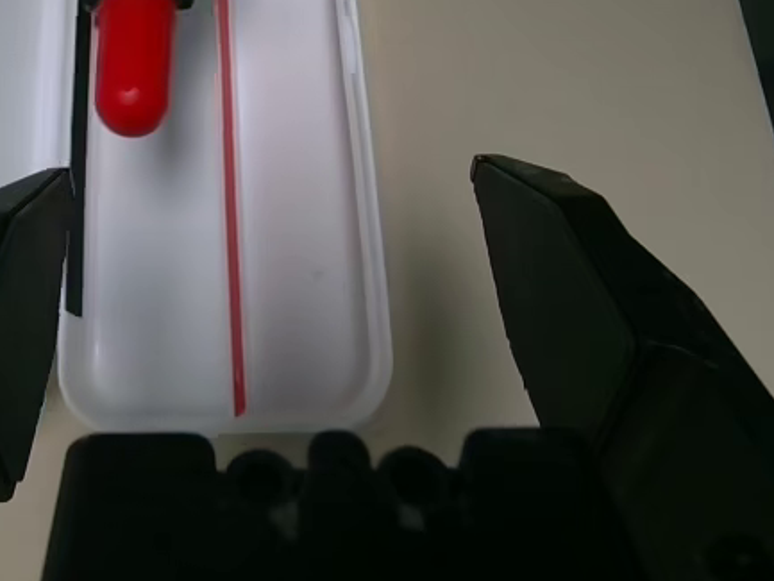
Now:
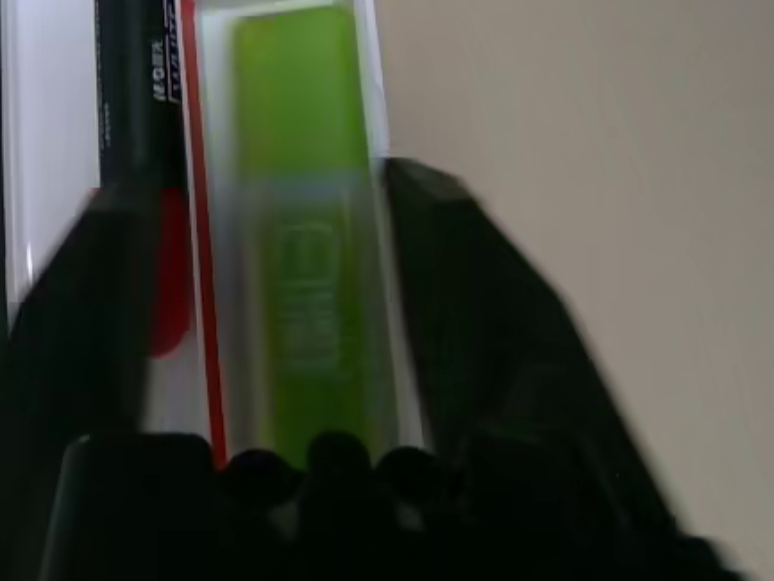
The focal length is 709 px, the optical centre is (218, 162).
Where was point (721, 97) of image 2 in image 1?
[601, 16]
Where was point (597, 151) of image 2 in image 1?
[514, 57]
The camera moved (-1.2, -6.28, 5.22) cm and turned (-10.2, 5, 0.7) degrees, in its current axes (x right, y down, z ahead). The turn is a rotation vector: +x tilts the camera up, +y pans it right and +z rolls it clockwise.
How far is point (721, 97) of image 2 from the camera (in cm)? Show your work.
In image 1: (601, 16)
Lens distortion: small
With the camera's turn undone = (601, 16) rotated by (10.2, -5, -0.7) degrees = (540, -117)
Disparity in y = -117 − 97 = -214 px
Pixels from centre = -117 − 162 = -279 px
Depth = (focal length × move down − pixels from centre × move ahead) / disparity = (709 × (-6.28) − (-279) × 5.22) / (-214) = (-4452.52 − (-1456.38)) / (-214) = -2996.14 / (-214) = 14.0 cm
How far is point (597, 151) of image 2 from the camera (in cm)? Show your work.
In image 1: (514, 57)
Lens distortion: small
With the camera's turn undone = (514, 57) rotated by (10.2, -5, -0.7) degrees = (453, -75)
Disparity in y = -75 − 151 = -226 px
Pixels from centre = -75 − 162 = -237 px
Depth = (focal length × move down − pixels from centre × move ahead) / disparity = (709 × (-6.28) − (-237) × 5.22) / (-226) = (-4452.52 − (-1237.14)) / (-226) = -3215.38 / (-226) = 14.2 cm
